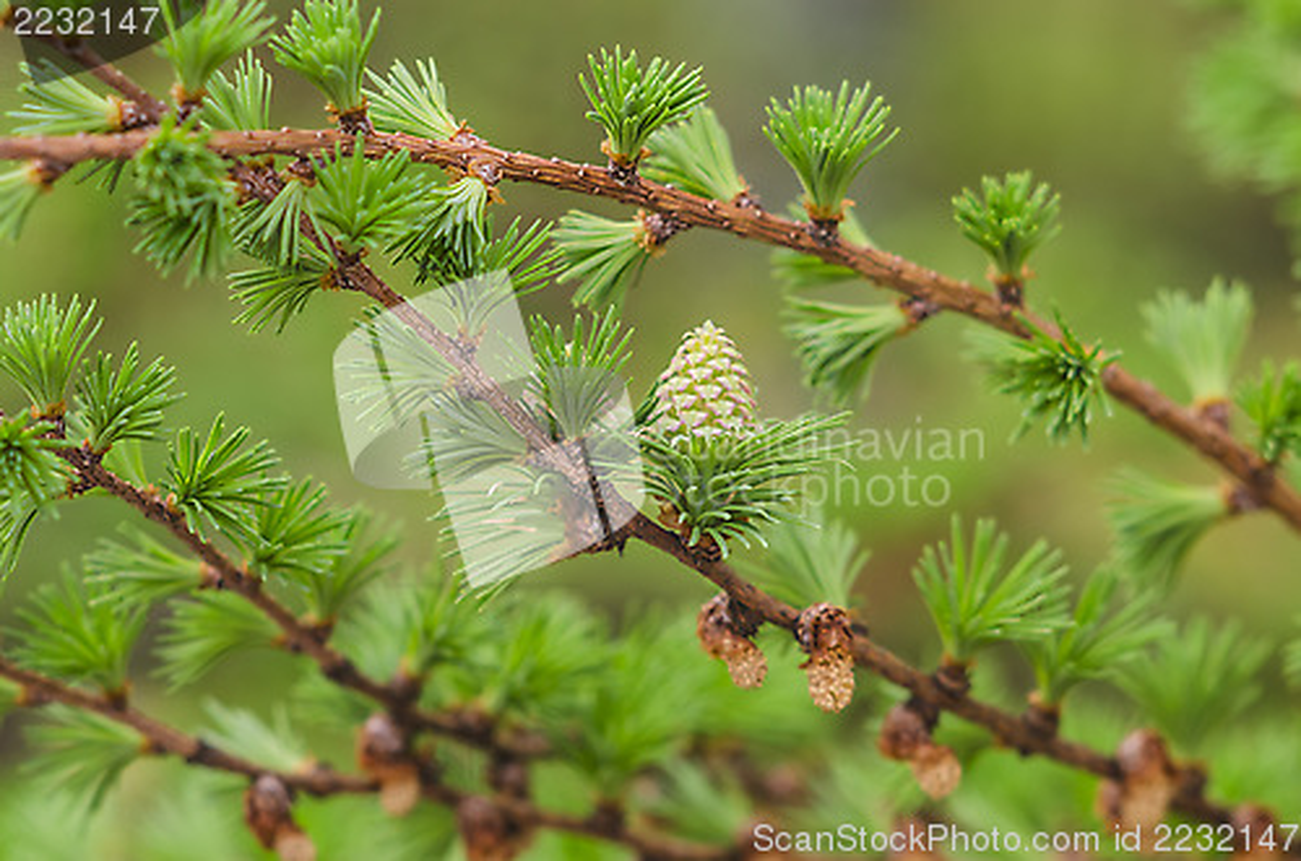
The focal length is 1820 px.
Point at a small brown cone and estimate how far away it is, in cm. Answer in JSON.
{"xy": [1140, 786], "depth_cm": 27.7}
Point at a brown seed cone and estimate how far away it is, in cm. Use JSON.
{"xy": [828, 656], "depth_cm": 23.0}
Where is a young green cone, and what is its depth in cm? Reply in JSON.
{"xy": [706, 391], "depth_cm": 22.4}
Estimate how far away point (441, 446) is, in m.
0.22
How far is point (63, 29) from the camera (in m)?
0.20
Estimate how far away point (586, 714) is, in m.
0.30
